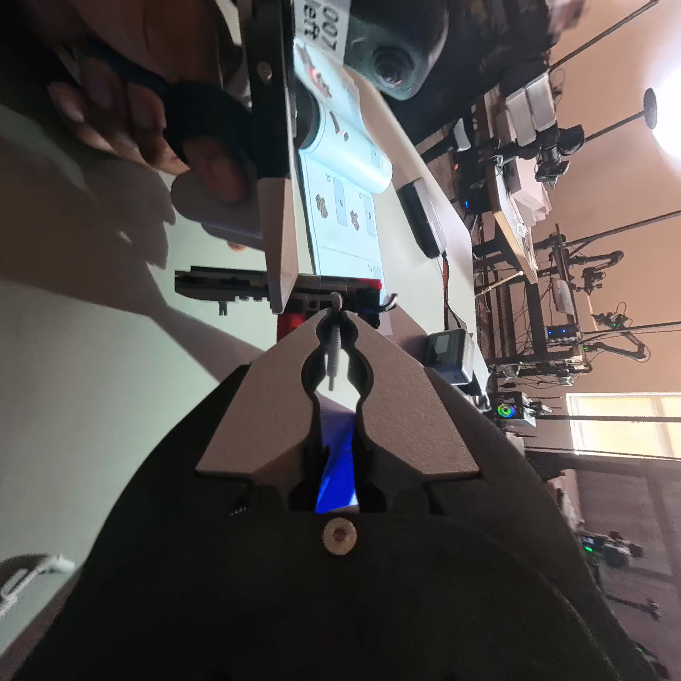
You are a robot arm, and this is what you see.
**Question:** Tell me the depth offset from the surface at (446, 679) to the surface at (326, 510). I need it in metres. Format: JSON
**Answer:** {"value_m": 0.17}

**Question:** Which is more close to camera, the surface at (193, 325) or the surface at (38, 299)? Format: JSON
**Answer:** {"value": "surface at (38, 299)"}

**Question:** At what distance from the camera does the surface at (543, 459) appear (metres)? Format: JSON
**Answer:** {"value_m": 2.86}

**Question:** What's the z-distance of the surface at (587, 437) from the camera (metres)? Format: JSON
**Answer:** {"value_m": 2.92}

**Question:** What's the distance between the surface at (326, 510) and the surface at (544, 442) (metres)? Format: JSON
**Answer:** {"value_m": 3.80}

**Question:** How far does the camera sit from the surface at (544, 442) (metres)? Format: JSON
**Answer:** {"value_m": 3.11}

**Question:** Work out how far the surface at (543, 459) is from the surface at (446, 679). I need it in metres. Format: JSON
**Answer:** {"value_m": 3.66}

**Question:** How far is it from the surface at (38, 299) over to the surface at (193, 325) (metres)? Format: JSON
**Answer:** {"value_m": 0.07}

